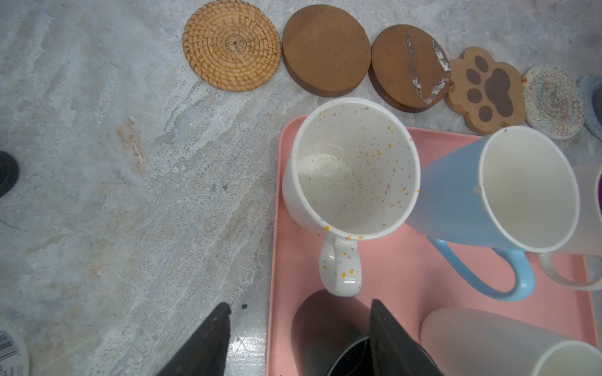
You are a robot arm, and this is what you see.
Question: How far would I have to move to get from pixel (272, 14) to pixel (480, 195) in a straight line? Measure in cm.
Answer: 27.8 cm.

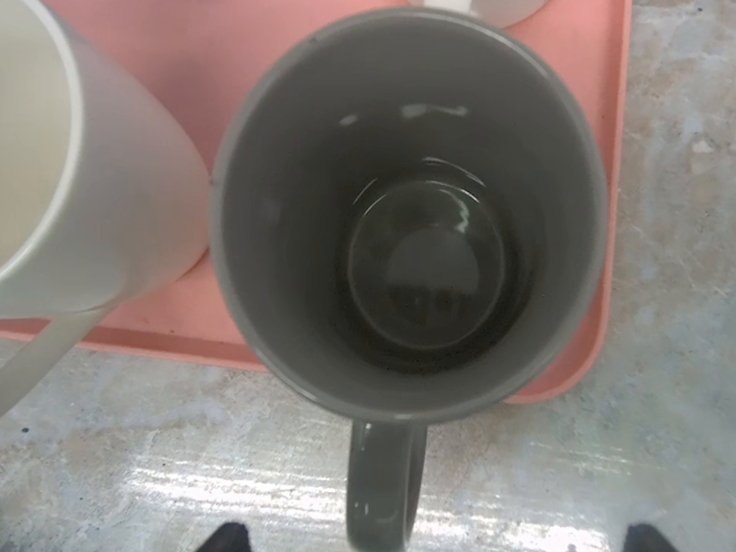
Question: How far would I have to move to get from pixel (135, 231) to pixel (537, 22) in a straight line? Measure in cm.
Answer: 18.1 cm.

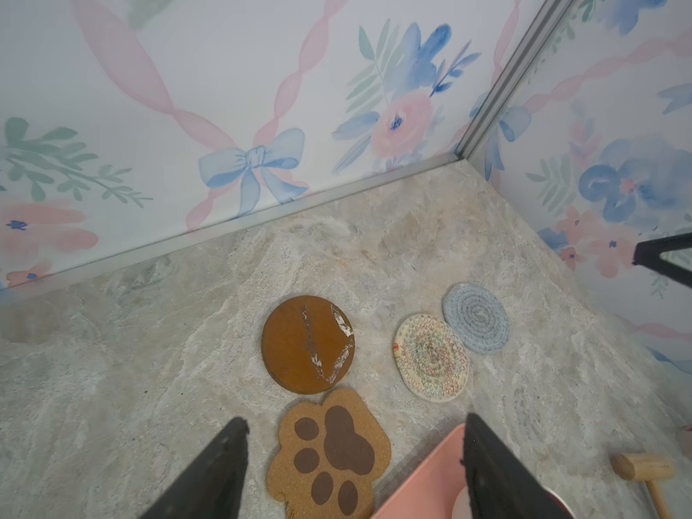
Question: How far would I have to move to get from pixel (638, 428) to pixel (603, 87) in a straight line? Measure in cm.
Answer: 49.6 cm.

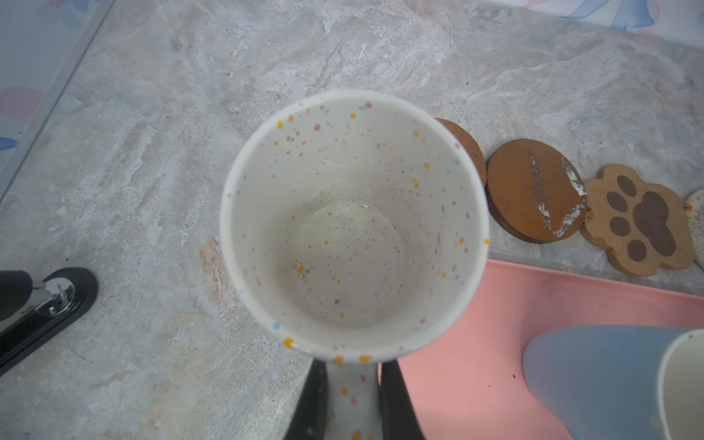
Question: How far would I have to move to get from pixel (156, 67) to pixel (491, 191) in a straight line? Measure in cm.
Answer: 38.2 cm.

